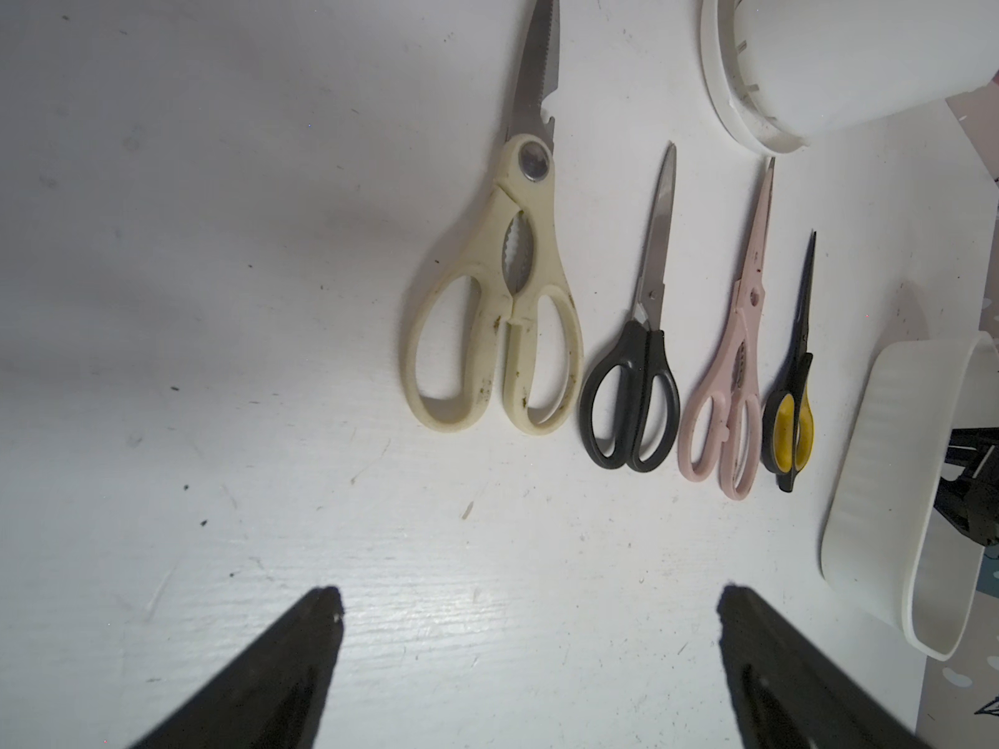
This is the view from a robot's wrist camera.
Q1. The cream scissors at column 524, row 183 — how much sideways and how much up or down to line up?
A1. 0.4 cm left, 7.3 cm up

Q2. Along the gripper's pointing direction, how far is the fingertip plane from the pink scissors at column 728, row 388?
A2. approx. 17.0 cm

Q3. How far forward of the tool tip is the black-handled scissors at column 636, row 352, along the tool axis?
A3. approx. 13.9 cm

